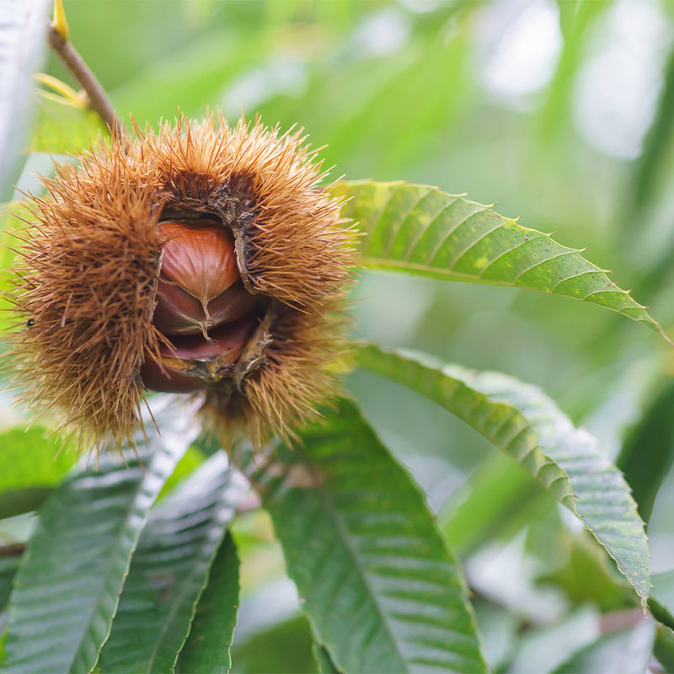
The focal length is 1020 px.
the spiky green-brown husk at pixel (123,271) depth estimate:
22.9 centimetres
the spiky green-brown husk at pixel (123,271) width:
8.1 centimetres
sensor-to-out-of-focus leaf at pixel (473,246) distance:
24.9 centimetres
3D distance between the spiky green-brown husk at pixel (123,271) and the out-of-focus leaf at pixel (473,246):
8.4 centimetres
